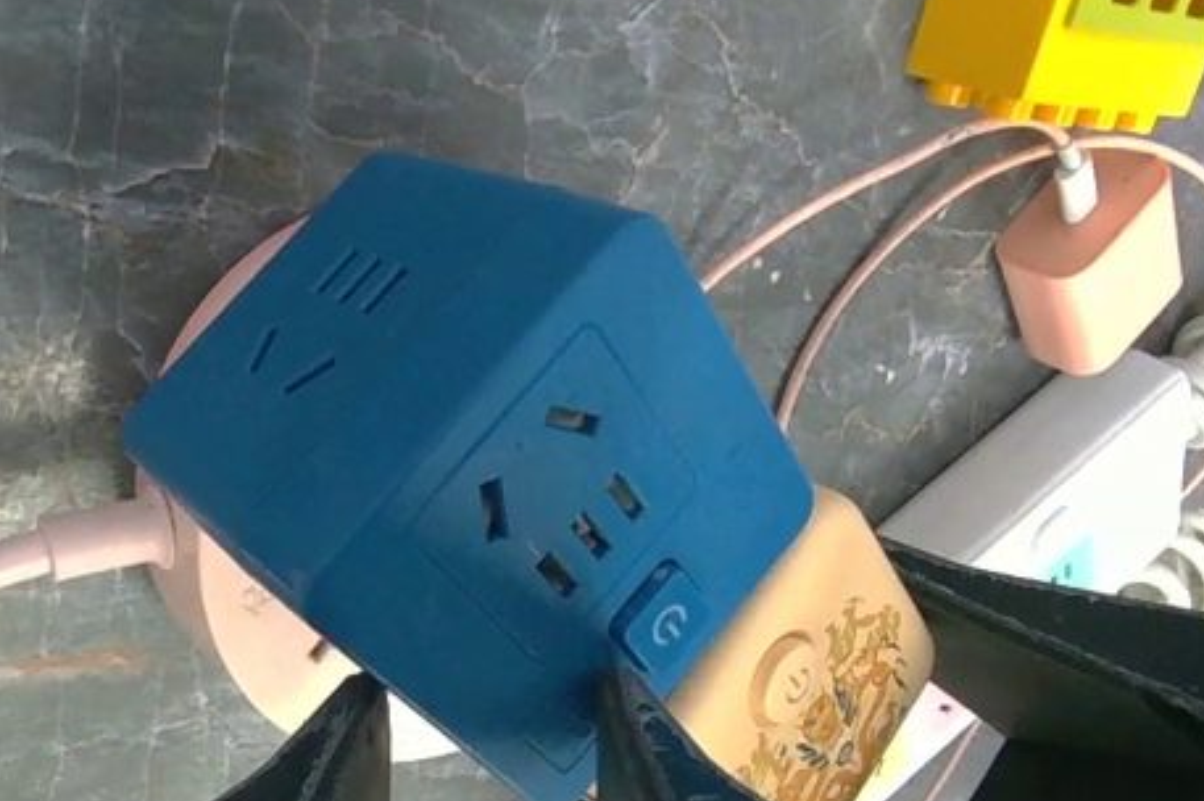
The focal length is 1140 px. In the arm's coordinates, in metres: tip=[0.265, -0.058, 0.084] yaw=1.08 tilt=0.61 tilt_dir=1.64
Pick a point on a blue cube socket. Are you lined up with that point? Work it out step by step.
Blue cube socket: pixel (462, 436)
Where the gripper would land, going straight down: (484, 694)
Gap right in the image ≈ -0.006 m
Gap up in the image ≈ 0.041 m
Image right, in the arm's axes = (cos(yaw), sin(yaw)) = (cos(1.08), sin(1.08)) = (0.471, 0.882)
Image up, in the arm's axes = (-sin(yaw), cos(yaw)) = (-0.882, 0.471)
Move = gap right · image right + gap up · image up = -0.006 · (0.471, 0.882) + 0.041 · (-0.882, 0.471) = (-0.039, 0.014) m
Goal = tip + move = (0.265, -0.058) + (-0.039, 0.014) = (0.226, -0.044) m
Length of the move = √((-0.039)² + 0.014²) = 0.041 m
Lined up (within 0.02 m)? 0.041 ≥ 0.02, so no
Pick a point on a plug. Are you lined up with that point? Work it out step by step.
Plug: pixel (1092, 272)
Where the gripper would land, going straight down: (484, 694)
Gap right in the image ≈ 0.212 m
Gap up in the image ≈ 0.000 m
Image right, in the arm's axes = (cos(yaw), sin(yaw)) = (cos(1.08), sin(1.08)) = (0.471, 0.882)
Image up, in the arm's axes = (-sin(yaw), cos(yaw)) = (-0.882, 0.471)
Move = gap right · image right + gap up · image up = 0.212 · (0.471, 0.882) + 0.000 · (-0.882, 0.471) = (0.100, 0.187) m
Goal = tip + move = (0.265, -0.058) + (0.100, 0.187) = (0.365, 0.129) m
Length of the move = √(0.100² + 0.187²) = 0.212 m
Lined up (within 0.02 m)? 0.212 ≥ 0.02, so no
